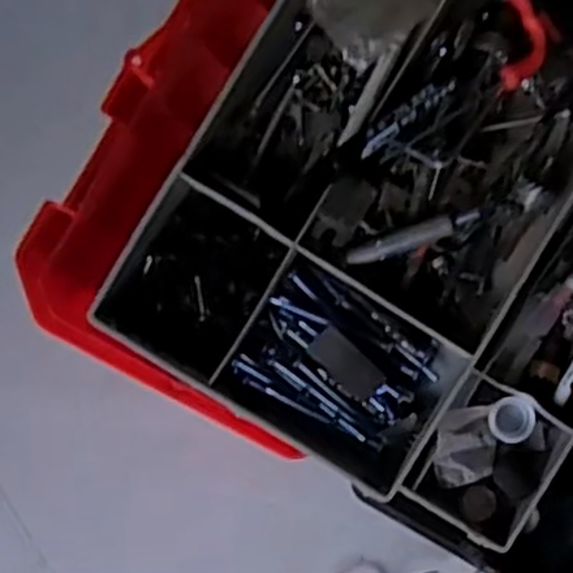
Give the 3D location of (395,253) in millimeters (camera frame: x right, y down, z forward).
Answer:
(64, -19, 494)

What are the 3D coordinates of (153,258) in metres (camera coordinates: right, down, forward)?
(-0.077, -0.014, 0.525)

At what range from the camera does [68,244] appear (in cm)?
62.6

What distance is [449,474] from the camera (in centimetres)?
57.6

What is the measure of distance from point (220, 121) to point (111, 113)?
12.9 cm

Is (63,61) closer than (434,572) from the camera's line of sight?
No

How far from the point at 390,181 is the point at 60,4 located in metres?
0.478

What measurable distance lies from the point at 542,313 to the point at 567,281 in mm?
28

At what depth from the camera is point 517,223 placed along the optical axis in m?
0.499

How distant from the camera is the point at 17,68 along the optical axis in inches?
33.41

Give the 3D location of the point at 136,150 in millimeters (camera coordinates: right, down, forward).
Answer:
(-103, -93, 643)

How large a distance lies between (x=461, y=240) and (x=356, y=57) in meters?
0.123

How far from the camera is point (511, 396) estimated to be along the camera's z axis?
0.578m

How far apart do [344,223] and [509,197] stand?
0.102 metres

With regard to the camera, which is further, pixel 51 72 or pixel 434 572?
pixel 51 72

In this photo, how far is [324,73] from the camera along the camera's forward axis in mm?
535

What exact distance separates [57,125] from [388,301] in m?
0.473

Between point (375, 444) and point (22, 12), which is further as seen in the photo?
point (22, 12)

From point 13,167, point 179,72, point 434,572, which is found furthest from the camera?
point 13,167

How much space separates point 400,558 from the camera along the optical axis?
2.524 feet

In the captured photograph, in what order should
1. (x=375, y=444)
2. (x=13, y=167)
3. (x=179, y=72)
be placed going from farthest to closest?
(x=13, y=167)
(x=179, y=72)
(x=375, y=444)

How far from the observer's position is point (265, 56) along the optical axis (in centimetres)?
53.3

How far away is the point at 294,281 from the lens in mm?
512
